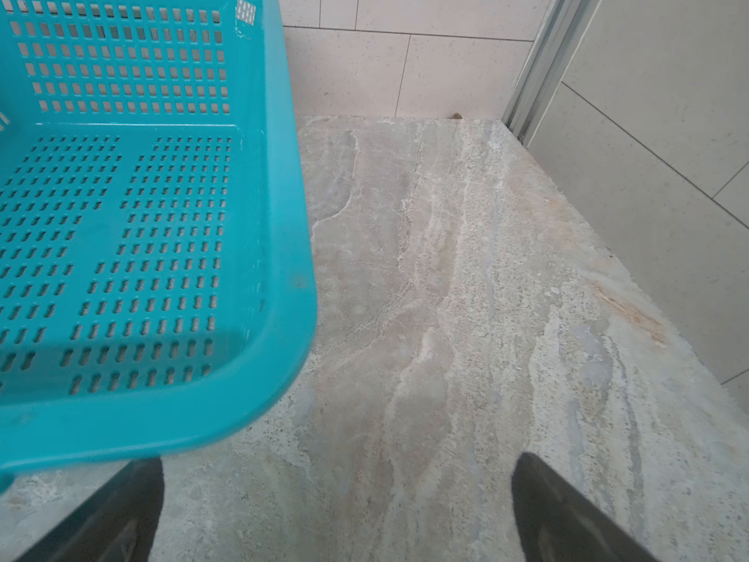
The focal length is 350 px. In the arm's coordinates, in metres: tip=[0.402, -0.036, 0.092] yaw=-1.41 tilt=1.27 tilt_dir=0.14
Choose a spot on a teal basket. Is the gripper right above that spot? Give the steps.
Teal basket: pixel (293, 269)
Going straight down, the gripper lands at: (328, 530)
Error right in the picture ≈ -0.018 m
Error up in the picture ≈ 0.051 m
Picture right, in the arm's axes = (cos(yaw), sin(yaw)) = (cos(-1.41), sin(-1.41)) = (0.160, -0.987)
Picture up, in the arm's axes = (-sin(yaw), cos(yaw)) = (0.987, 0.160)
Move = error right × picture right + error up × picture up = -0.018 × (0.160, -0.987) + 0.051 × (0.987, 0.160) = (0.047, 0.026) m
Target = tip + move = (0.402, -0.036) + (0.047, 0.026) = (0.449, -0.010) m
Distance to move = √(0.047² + 0.026²) = 0.054 m
Lined up (within 0.02 m)? 0.054 ≥ 0.02, so no
